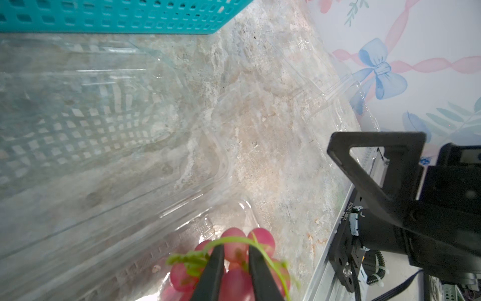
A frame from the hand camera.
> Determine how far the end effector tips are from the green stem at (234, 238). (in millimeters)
5 mm.
